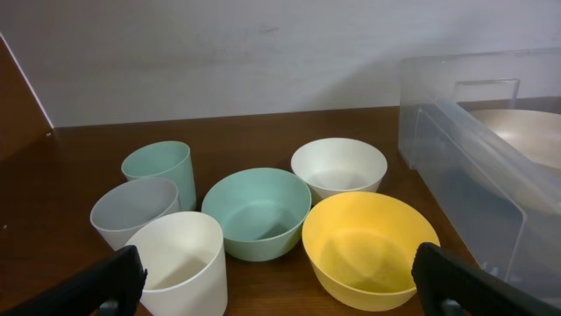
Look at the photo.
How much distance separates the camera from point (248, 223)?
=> I'd say 34.3 cm.
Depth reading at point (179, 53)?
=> About 56.6 cm from the camera.
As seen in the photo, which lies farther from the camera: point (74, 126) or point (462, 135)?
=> Probably point (74, 126).
